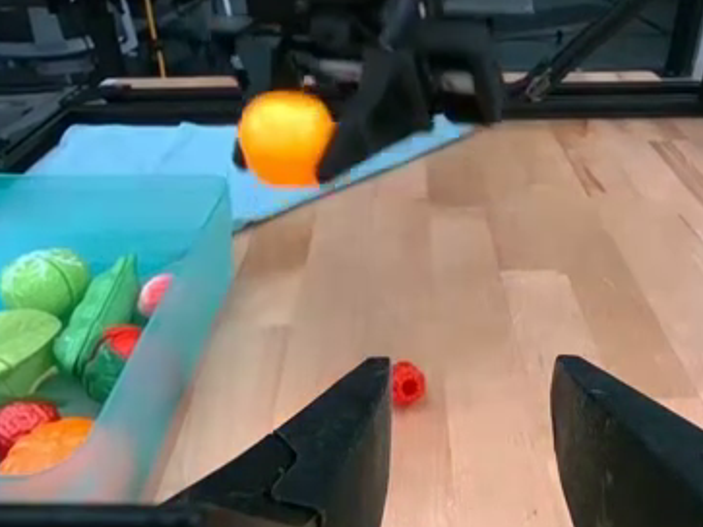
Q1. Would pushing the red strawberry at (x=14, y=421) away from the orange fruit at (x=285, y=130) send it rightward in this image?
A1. no

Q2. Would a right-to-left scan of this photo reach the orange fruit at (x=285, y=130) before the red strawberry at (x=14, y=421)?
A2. yes

